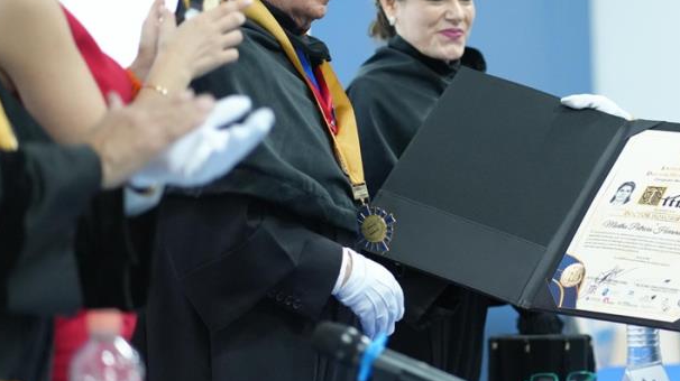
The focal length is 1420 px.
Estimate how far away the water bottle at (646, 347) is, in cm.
385.9
